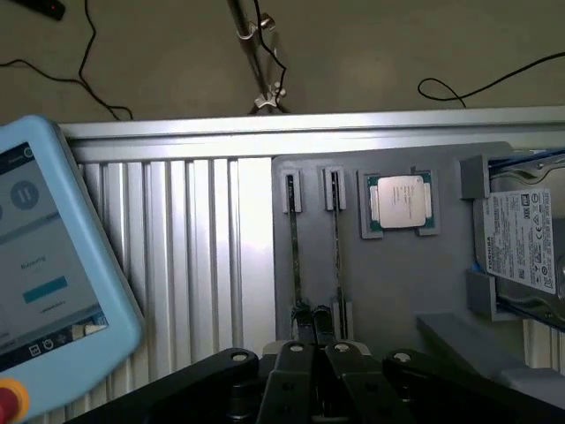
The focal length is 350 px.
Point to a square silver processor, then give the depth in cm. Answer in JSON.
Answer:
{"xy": [399, 201], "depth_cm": 28.4}

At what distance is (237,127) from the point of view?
1.017 feet

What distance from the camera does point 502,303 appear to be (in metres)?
0.256

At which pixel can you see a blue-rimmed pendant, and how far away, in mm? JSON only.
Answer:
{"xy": [44, 265], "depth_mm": 282}

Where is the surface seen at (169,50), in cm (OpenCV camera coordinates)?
(-39.3, -58.0, 121.1)

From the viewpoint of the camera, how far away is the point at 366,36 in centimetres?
118.5

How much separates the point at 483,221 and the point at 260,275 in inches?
7.39

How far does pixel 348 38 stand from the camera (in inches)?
46.70

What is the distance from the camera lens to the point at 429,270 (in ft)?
0.966

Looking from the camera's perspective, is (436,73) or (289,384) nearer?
(289,384)

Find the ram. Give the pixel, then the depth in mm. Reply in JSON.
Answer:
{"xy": [295, 256], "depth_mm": 297}

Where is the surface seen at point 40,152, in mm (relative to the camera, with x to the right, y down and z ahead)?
(-193, -51, 274)

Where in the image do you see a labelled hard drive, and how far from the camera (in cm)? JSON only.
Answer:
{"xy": [521, 238], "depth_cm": 22.5}

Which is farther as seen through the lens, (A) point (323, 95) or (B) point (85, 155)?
(A) point (323, 95)

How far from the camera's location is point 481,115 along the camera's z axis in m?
0.302

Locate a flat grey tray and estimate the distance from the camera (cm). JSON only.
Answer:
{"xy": [406, 283], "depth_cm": 29.6}

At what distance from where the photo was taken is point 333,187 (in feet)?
0.926

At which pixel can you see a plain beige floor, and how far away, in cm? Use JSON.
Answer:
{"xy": [159, 53], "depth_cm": 121.2}

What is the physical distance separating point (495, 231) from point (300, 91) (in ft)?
3.395

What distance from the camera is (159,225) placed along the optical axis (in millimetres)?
314

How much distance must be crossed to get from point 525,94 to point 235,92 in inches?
38.93

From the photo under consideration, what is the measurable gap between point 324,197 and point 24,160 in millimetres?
246

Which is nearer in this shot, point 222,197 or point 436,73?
point 222,197
